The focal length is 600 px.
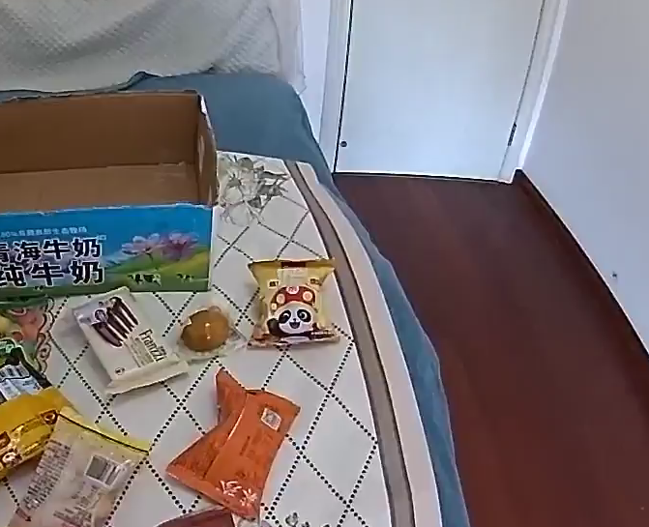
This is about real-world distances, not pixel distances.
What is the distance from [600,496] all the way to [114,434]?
1.565 meters

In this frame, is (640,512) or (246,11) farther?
(246,11)

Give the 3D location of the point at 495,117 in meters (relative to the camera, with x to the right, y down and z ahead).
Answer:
(0.774, -0.660, 2.515)

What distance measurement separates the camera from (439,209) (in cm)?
243.6

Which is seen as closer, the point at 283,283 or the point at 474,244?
the point at 283,283

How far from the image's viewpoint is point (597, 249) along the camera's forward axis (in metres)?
2.208

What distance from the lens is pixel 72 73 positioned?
1.868 metres

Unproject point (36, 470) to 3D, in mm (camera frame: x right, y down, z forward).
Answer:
(-260, 185, 472)

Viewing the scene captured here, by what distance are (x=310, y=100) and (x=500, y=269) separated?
3.108 feet

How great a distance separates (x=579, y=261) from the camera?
2.347 metres

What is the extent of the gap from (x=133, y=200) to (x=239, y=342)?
0.895 ft

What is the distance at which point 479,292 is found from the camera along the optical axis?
2092mm

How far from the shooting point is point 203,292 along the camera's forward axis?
0.660m

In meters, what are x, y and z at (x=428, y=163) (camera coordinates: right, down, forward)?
(0.474, -0.449, 2.612)

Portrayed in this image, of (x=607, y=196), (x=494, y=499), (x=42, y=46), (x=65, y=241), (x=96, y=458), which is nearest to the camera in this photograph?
(x=96, y=458)

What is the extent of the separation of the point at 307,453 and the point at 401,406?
12.1cm

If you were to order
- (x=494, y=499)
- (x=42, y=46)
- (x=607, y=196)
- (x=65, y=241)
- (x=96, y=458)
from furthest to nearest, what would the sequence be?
(x=607, y=196) → (x=42, y=46) → (x=494, y=499) → (x=65, y=241) → (x=96, y=458)

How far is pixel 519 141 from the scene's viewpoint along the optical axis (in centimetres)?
258.7

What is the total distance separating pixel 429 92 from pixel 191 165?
1.770 meters

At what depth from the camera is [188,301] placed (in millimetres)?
644

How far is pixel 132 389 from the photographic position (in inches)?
21.47

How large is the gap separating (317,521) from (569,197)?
2195 mm

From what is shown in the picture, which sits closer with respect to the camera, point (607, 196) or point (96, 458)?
point (96, 458)
